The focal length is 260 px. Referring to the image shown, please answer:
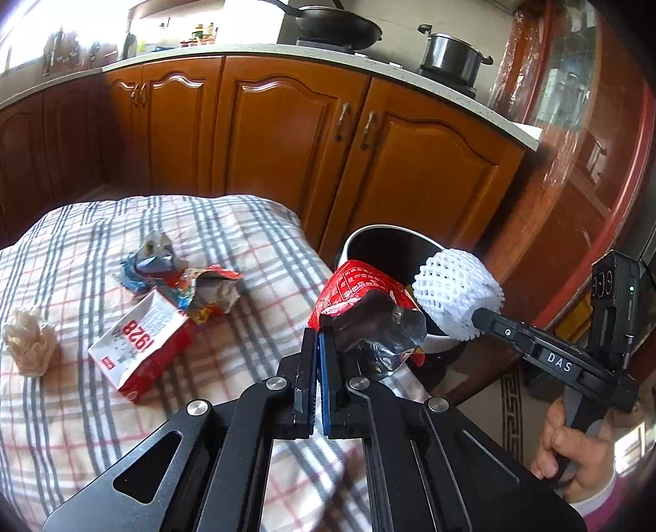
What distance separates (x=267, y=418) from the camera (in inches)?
2.49

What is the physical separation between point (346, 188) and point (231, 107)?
17.69 inches

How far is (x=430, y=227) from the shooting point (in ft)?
2.310

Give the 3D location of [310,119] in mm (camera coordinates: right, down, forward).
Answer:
(-43, -403, 620)

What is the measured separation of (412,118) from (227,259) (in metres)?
0.565

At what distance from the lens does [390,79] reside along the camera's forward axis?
50.1cm

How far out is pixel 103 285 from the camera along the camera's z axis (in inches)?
7.56

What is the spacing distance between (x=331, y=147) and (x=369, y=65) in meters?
0.260

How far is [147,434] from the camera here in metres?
0.118

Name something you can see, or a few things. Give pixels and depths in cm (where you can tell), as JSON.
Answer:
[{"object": "trash bin", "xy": [381, 233], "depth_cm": 37.7}, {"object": "scrunched foil wrapper", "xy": [178, 275], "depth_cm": 21.2}, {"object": "crumpled red snack wrapper", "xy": [360, 300], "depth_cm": 11.9}, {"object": "plaid cloth", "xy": [79, 411]}]

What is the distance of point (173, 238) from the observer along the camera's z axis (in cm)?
27.0

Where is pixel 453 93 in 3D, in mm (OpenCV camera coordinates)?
(301, -406, 447)

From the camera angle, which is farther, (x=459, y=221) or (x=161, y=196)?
(x=459, y=221)

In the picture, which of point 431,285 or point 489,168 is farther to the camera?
point 489,168

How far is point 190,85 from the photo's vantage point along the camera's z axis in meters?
0.616

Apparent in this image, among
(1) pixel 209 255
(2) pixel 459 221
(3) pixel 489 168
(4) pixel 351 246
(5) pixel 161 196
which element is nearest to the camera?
(1) pixel 209 255

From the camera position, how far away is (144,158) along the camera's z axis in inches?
33.25

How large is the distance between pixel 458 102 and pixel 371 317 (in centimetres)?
60.9
